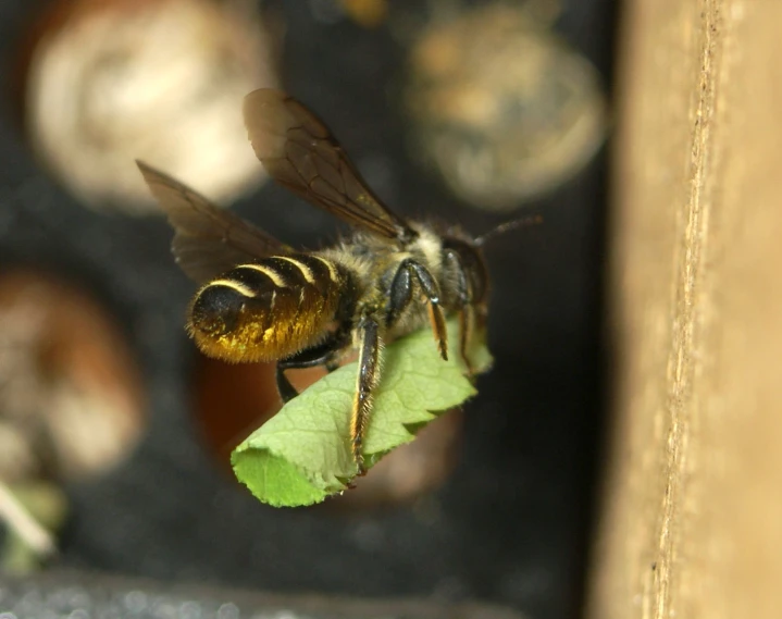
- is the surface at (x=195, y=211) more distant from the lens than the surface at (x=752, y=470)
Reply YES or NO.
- YES.
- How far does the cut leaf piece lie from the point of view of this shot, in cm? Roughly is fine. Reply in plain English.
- Looks like 6 cm.
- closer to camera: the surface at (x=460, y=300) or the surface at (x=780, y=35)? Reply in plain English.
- That's the surface at (x=780, y=35).
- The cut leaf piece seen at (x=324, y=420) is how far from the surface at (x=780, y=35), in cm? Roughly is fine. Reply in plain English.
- Around 2 cm.
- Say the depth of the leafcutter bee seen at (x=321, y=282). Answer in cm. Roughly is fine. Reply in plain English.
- I'd estimate 6 cm.
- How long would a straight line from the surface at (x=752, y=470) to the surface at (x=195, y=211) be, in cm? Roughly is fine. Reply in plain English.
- Somewhere around 3 cm.
